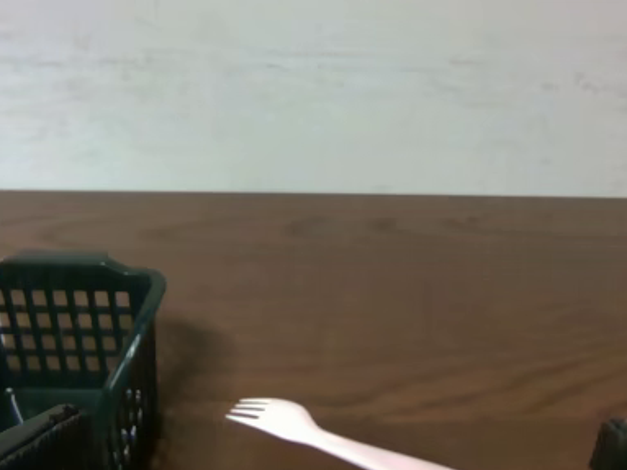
Where the black basket at (x=18, y=336) is the reference, is the white fork at (x=275, y=416) right or left of it in the photo? Answer: Right.
i'm wondering: would 8.5 cm forward take the fingertips past the white fork at (x=275, y=416)? Answer: No.
quick one: in the image, would the white fork at (x=275, y=416) go down or up to get to the black basket at (x=18, y=336)? Answer: Up.
